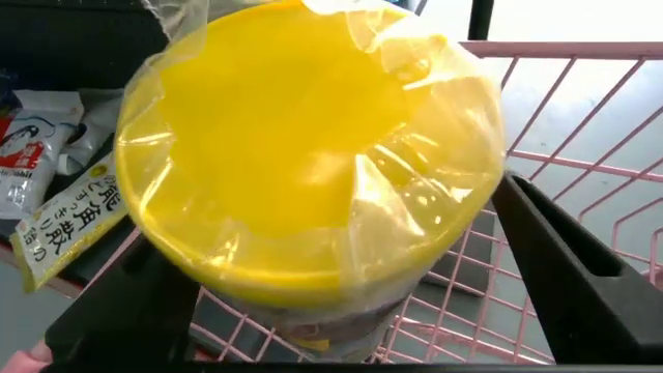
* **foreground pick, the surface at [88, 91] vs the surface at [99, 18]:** The surface at [99, 18]
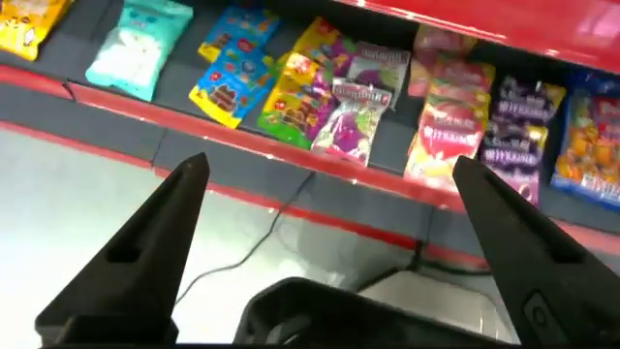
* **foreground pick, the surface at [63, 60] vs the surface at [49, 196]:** The surface at [63, 60]
